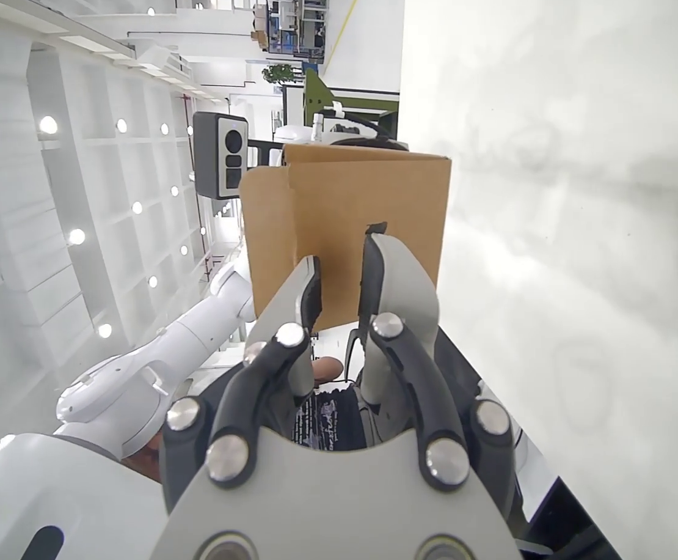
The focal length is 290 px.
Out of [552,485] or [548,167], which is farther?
[552,485]

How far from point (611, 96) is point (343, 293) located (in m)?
0.228

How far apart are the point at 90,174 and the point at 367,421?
4.720 m

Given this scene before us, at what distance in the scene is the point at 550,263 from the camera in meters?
0.242

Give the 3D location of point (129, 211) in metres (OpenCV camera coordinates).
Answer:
(-3.136, -1.023, 4.286)

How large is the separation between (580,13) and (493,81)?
0.106 metres

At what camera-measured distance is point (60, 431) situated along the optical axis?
1.195ft

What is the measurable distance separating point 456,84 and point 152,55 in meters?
5.166

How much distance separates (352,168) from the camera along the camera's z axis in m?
0.124

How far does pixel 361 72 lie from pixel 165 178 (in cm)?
412.0

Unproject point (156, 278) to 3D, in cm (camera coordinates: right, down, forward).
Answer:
(-303.1, -4.2, 488.4)

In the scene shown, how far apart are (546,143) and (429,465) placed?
0.921ft

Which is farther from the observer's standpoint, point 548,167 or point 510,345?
point 510,345

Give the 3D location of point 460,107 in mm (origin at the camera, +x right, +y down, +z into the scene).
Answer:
(156, -223, 342)

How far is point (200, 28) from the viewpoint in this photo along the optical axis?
3602mm

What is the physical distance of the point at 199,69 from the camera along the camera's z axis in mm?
4850

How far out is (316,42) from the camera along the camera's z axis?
12.660 feet

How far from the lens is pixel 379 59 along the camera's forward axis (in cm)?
201.8

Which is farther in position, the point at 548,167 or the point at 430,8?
the point at 430,8

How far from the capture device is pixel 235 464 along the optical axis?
0.057 m

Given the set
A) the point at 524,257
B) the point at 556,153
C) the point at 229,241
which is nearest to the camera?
the point at 556,153

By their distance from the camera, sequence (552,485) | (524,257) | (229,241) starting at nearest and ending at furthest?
1. (524,257)
2. (552,485)
3. (229,241)

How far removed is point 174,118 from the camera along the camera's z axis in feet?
16.791
